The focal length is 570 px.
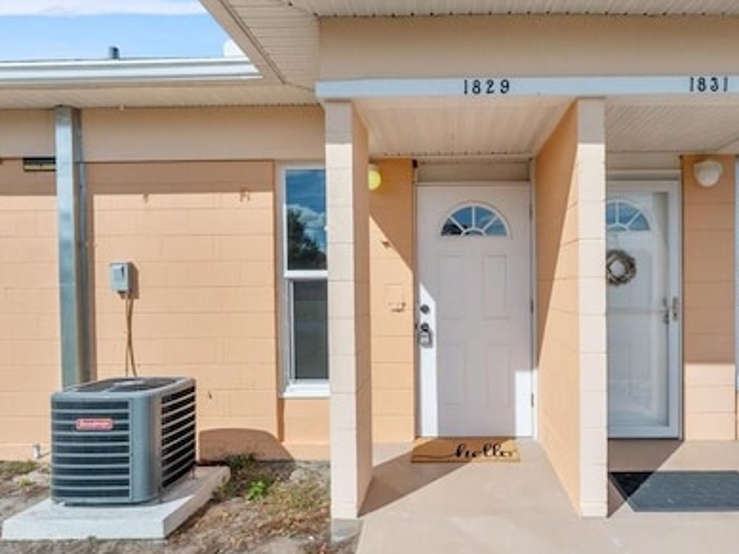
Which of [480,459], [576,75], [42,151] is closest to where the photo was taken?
[576,75]

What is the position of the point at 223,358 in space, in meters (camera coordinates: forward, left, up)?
(4.55, 1.10, -0.64)

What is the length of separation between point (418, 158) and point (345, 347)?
1.96 metres

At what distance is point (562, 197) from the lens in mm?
3377

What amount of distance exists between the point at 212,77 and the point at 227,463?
2763mm

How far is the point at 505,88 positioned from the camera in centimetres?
300

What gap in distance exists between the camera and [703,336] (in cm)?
420

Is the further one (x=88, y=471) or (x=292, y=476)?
(x=292, y=476)

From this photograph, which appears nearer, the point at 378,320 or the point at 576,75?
the point at 576,75

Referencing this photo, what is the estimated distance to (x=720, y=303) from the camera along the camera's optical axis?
419 centimetres

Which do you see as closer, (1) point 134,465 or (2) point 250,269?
(1) point 134,465

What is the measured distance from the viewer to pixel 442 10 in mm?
2992

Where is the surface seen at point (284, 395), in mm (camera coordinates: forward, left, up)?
(4523, 640, -927)

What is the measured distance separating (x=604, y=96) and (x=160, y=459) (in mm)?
3249

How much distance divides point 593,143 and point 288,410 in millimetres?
2978

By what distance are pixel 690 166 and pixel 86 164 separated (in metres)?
4.70

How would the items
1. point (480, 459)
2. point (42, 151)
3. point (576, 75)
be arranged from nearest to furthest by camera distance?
1. point (576, 75)
2. point (480, 459)
3. point (42, 151)

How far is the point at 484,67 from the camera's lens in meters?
3.02

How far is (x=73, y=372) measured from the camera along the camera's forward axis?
456cm

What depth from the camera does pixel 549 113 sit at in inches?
129

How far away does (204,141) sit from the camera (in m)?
4.57

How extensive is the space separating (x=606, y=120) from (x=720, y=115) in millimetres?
672

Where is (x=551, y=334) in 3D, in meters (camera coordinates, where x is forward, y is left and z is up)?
(3.78, -1.26, -0.40)
